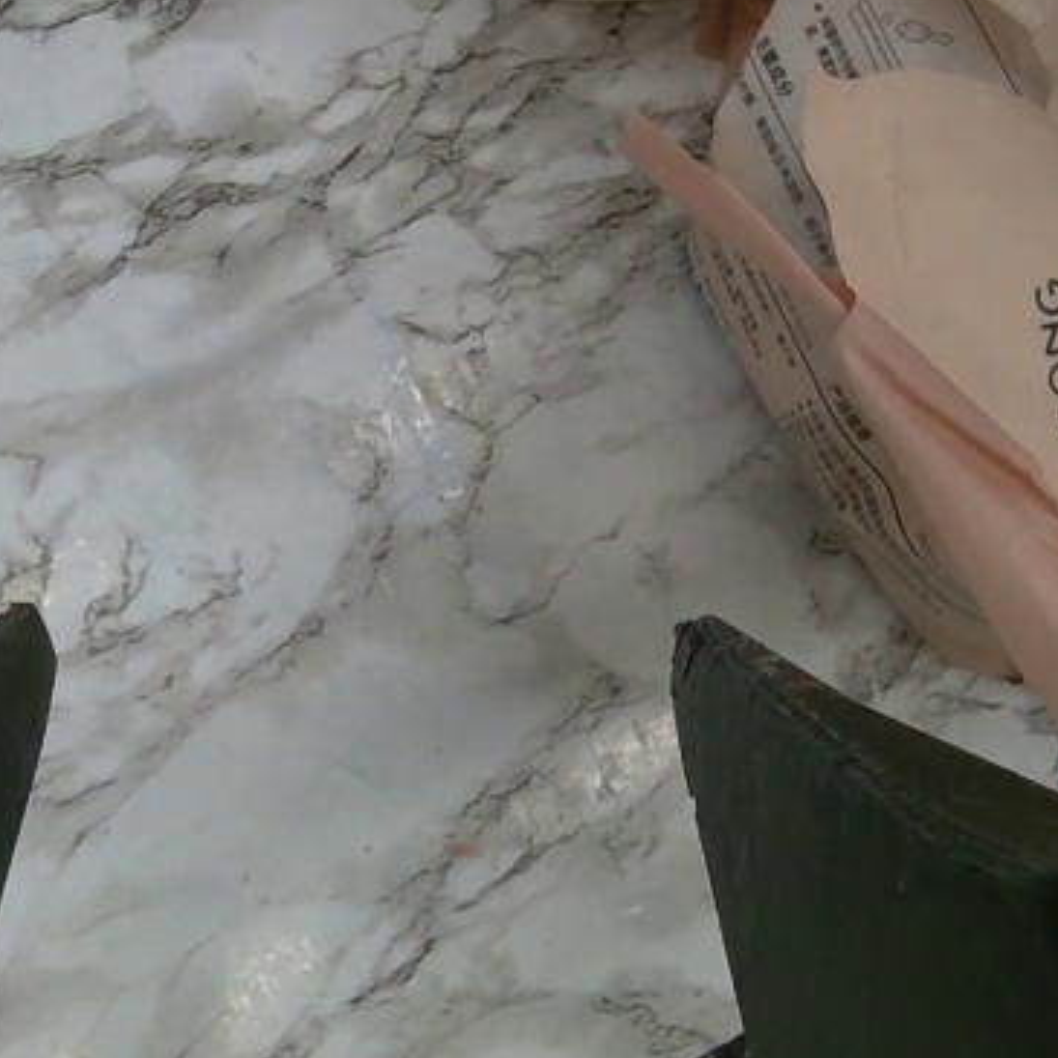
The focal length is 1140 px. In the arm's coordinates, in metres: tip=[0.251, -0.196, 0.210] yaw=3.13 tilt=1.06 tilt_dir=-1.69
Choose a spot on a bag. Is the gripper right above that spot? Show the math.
Bag: pixel (1036, 314)
Where the gripper would land: (261, 674)
Offset right in the image ~ 0.146 m
Offset up in the image ~ 0.070 m
Image right, in the arm's axes = (cos(yaw), sin(yaw)) = (cos(3.13), sin(3.13)) = (-1.000, 0.012)
Image up, in the arm's axes = (-sin(yaw), cos(yaw)) = (-0.012, -1.000)
Move = offset right * image right + offset up * image up = 0.146 * (-1.000, 0.012) + 0.070 * (-0.012, -1.000) = (-0.147, -0.068) m
Goal = tip + move = (0.251, -0.196) + (-0.147, -0.068) = (0.104, -0.264) m
Distance to move = sqrt((-0.147)**2 + (-0.068)**2) = 0.162 m
Lined up (within 0.02 m)? 0.162 >= 0.02, so no
